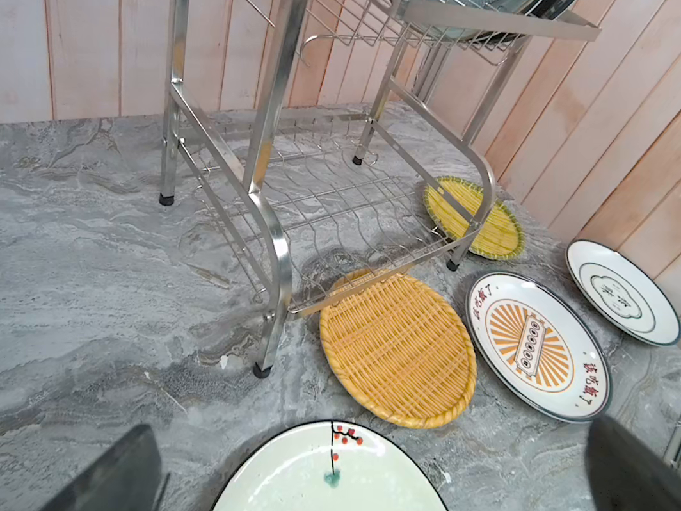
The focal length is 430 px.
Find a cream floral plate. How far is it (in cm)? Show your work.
Pixel: (330, 499)
Endpoints: (220, 495), (438, 495)
Size in the image = 438 - 220 = 218 px
Real size: about 17.5 cm
Depth = focal length * real size / size in the image = 430 * 17.5 / 218 = 34.5 cm
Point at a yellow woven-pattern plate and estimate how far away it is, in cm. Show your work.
Pixel: (394, 339)
Endpoints: (368, 287), (436, 426)
Size in the image = sqrt((436 - 368)^2 + (426 - 287)^2) = 155 px
Real size: about 15.3 cm
Depth = focal length * real size / size in the image = 430 * 15.3 / 155 = 42.4 cm
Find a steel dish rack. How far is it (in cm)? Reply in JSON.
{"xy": [313, 205], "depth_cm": 59.6}
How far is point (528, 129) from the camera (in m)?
0.873
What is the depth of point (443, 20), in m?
0.249
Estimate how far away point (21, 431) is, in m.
0.305
